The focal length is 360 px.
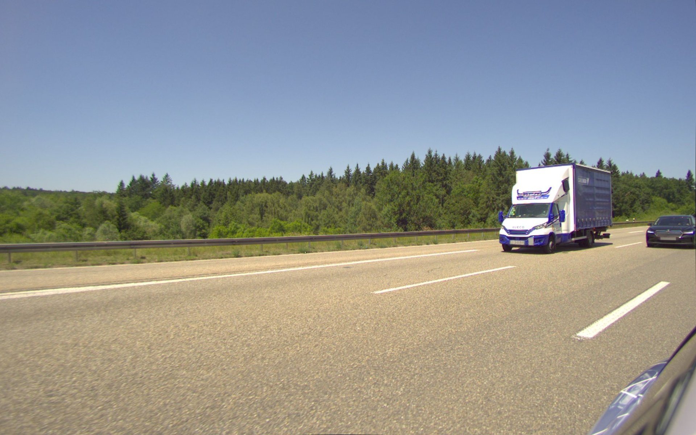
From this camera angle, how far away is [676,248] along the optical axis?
1648 cm

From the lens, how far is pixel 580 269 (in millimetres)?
10002

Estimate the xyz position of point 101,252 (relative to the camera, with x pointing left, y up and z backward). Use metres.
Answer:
(9.85, -1.55, -14.66)

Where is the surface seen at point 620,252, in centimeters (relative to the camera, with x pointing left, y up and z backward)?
(-1132, -155, -1468)

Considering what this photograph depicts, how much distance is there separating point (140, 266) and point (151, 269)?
129 centimetres

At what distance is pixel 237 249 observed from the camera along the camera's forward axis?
17344mm

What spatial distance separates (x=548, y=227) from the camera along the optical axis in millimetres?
14772

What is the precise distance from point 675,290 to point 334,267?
25.1 ft

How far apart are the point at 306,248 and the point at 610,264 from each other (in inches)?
473

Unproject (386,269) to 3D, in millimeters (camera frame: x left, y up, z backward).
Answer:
(-1217, -1508, -10089)

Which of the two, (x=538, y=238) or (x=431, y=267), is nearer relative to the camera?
(x=431, y=267)

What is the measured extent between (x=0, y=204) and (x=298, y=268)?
96.9 metres

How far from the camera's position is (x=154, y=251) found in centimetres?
1556

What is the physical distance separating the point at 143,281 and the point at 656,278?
11965 millimetres

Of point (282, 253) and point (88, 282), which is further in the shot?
point (282, 253)

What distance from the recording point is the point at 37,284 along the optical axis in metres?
7.86

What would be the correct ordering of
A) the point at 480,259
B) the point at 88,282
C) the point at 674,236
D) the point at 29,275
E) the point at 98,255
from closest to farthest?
the point at 88,282, the point at 29,275, the point at 480,259, the point at 98,255, the point at 674,236

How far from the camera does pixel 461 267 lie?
10.3m

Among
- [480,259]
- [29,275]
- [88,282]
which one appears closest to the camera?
[88,282]

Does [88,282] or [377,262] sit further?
[377,262]

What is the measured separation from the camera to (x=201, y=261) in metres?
13.4

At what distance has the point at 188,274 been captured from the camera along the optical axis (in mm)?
9015

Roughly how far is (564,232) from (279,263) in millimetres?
12462
